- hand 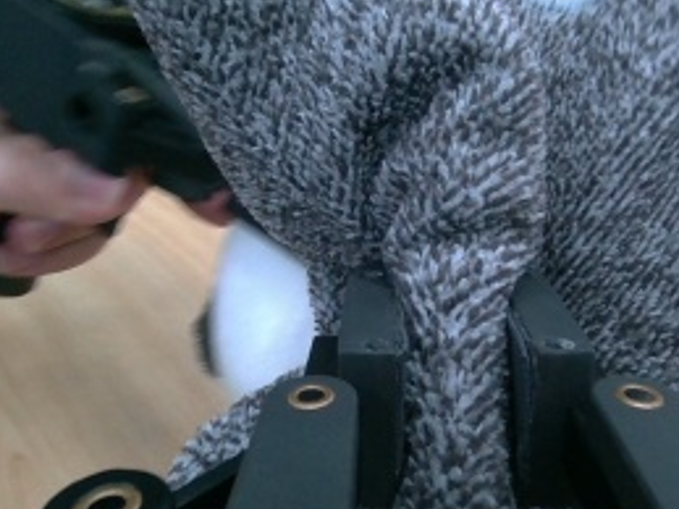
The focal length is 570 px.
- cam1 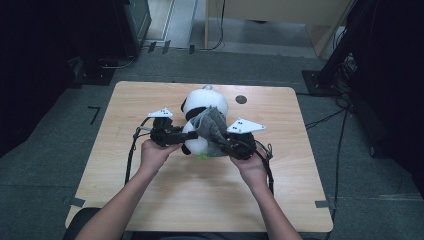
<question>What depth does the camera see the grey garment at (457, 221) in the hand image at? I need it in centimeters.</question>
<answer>7.6 centimetres</answer>
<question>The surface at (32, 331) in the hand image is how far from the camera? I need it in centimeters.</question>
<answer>32.5 centimetres</answer>
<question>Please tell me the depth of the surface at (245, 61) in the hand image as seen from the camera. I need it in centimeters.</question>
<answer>7.9 centimetres</answer>
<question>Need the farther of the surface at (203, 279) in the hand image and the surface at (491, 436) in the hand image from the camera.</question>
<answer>the surface at (203, 279) in the hand image</answer>
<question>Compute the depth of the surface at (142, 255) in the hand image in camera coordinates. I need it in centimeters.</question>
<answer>36.0 centimetres</answer>
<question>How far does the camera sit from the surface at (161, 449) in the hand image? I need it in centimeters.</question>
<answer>26.4 centimetres</answer>
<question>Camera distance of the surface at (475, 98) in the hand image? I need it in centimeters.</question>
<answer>7.5 centimetres</answer>
